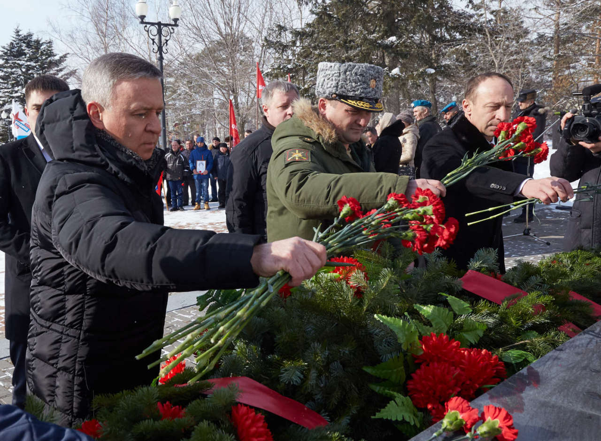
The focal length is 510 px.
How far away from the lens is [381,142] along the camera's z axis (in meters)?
6.42

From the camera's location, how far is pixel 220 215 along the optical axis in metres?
12.7

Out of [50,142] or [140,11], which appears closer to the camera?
[50,142]

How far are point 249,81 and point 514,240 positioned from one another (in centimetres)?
2135

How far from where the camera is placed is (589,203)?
11.8ft

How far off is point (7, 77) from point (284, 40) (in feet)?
74.6

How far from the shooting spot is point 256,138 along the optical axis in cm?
421

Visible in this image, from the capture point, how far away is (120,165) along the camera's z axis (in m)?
1.52

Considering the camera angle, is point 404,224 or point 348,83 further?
point 348,83

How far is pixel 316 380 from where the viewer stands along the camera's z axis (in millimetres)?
1331

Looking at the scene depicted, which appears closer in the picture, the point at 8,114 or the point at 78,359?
the point at 78,359

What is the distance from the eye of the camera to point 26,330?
2.76 meters

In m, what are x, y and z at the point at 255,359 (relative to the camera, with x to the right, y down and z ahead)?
(-0.13, 0.39, 1.43)

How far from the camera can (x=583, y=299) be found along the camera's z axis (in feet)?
6.50

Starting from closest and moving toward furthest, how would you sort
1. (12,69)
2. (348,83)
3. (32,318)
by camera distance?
(32,318), (348,83), (12,69)

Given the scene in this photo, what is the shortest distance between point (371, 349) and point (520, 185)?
117cm

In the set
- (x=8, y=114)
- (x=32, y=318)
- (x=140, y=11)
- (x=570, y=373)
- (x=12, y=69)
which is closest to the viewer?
(x=570, y=373)

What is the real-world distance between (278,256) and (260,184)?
3069 mm

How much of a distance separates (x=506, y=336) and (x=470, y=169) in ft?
1.94

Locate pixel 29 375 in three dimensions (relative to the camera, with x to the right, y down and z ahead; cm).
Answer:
(-87, 50, 164)

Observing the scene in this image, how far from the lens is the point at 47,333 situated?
1.55 meters

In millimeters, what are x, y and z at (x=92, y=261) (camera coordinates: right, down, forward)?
(-470, 92, 1145)

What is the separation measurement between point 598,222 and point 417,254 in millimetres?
2081
